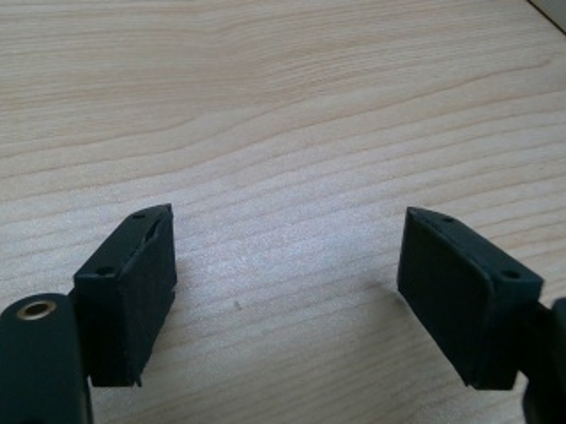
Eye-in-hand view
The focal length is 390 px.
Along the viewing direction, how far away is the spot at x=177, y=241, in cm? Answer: 11.2 cm
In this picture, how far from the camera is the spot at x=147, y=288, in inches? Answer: 2.9 in
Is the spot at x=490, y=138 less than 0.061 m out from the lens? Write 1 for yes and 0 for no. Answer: 0
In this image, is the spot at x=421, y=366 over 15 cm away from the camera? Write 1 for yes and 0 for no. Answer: 0
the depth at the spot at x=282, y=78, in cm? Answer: 15.2 cm
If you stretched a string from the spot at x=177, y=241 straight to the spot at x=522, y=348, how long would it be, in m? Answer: 0.085 m
